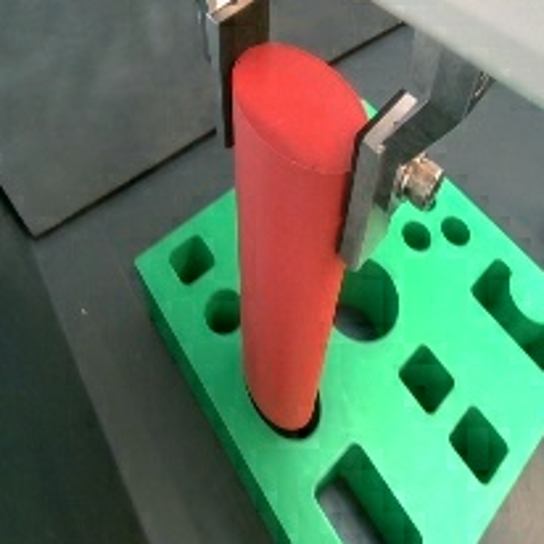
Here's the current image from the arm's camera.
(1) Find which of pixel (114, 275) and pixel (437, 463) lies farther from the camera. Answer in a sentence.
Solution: The more distant is pixel (114, 275).
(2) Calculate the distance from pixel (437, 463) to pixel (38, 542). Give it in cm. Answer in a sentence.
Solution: They're about 19.9 cm apart.
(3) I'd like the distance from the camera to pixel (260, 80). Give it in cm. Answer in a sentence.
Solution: I'd estimate 13.3 cm.
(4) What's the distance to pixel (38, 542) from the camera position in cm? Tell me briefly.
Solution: Maybe 17.0 cm.
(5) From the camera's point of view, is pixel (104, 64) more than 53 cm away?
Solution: Nope
